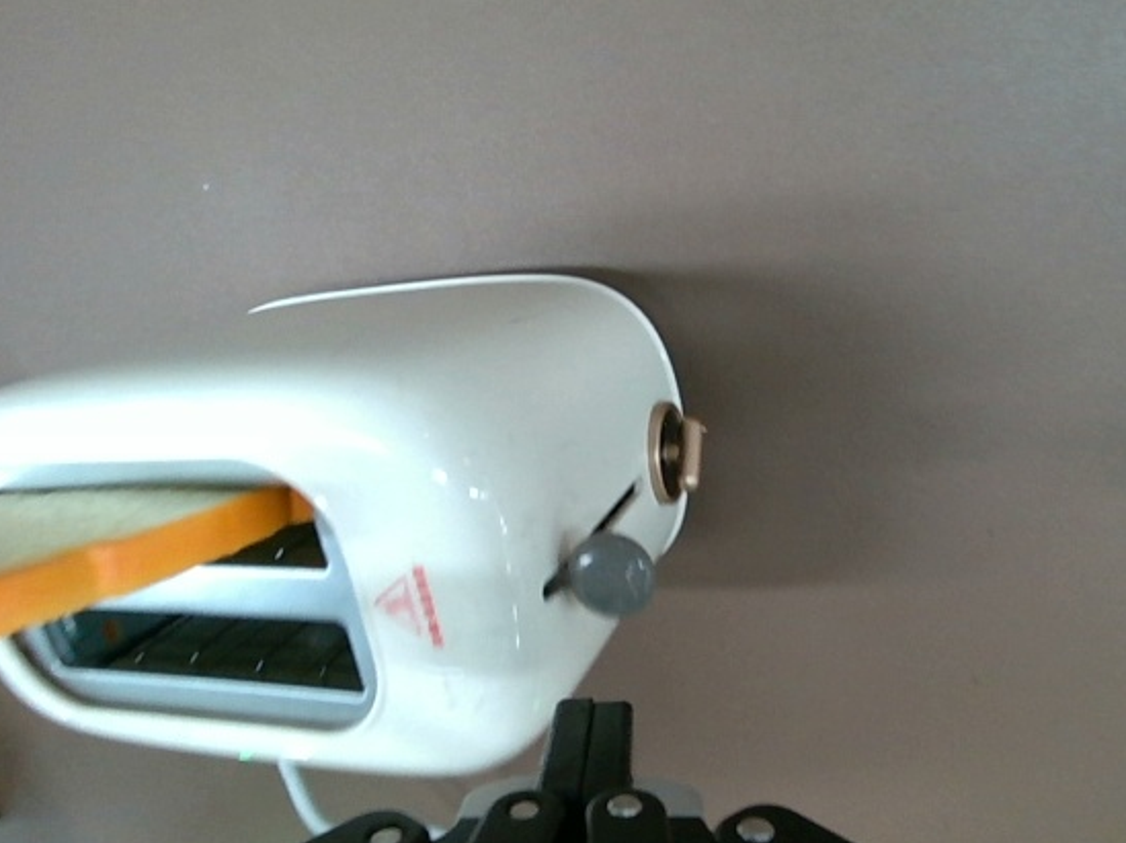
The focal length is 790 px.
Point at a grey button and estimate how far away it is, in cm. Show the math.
Pixel: (612, 575)
Edges: (580, 543), (642, 605)
Apparent span = √((642 - 580)² + (605 - 543)²) = 88 px
Actual span ≈ 2.3 cm
Distance = focal length × actual span / apparent span = 790 × 2.3 / 88 = 20.6 cm
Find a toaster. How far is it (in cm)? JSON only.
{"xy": [398, 497], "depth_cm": 19.9}
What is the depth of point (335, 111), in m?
0.34
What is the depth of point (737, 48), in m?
0.29
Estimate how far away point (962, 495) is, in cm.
32.2
